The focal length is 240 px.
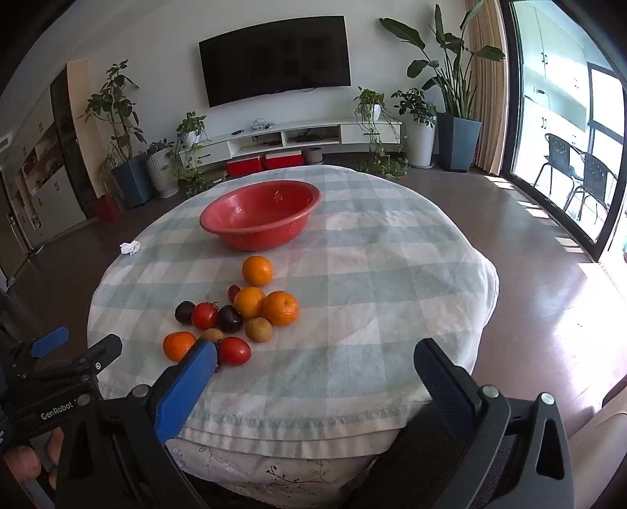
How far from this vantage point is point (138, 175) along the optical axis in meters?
1.874

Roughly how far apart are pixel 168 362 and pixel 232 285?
4.94 inches

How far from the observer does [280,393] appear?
0.633 feet

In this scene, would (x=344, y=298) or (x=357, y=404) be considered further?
(x=344, y=298)

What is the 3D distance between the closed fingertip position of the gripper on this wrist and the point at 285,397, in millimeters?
98

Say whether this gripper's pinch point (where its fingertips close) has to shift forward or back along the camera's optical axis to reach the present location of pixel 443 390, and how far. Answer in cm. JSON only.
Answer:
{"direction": "back", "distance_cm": 5.6}

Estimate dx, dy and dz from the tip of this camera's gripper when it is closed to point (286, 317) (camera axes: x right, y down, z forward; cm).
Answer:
(-2.9, 0.9, 10.9)

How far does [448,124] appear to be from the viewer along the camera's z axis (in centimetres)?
158.8

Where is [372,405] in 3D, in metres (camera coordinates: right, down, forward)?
(0.049, 0.112, 0.175)

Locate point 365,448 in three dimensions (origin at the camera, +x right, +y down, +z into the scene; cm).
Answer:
(3.9, 13.5, 14.4)

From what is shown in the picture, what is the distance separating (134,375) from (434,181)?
2.108 meters

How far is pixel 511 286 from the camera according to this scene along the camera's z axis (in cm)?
86.0

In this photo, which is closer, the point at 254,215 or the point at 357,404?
the point at 357,404

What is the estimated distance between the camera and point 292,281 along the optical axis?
0.304 meters

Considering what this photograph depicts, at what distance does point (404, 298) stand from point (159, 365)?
0.296m

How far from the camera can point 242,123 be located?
1.967 metres

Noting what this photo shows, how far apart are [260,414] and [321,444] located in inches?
2.31

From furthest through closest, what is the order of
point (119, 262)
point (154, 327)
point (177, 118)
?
point (177, 118), point (119, 262), point (154, 327)

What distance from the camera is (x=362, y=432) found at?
15.5 cm

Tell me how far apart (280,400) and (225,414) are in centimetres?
5.3

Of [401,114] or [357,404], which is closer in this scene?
[357,404]

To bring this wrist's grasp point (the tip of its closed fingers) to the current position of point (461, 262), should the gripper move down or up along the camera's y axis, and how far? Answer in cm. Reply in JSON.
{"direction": "up", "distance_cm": 5.0}

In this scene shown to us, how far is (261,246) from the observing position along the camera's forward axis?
1.108 ft

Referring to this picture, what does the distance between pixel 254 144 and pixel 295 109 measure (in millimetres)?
531

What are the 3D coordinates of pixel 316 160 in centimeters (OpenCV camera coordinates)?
(2.4, -104.1, 208.0)

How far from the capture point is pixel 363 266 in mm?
310

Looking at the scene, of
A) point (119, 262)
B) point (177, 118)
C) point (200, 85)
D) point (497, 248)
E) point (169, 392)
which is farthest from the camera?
point (177, 118)
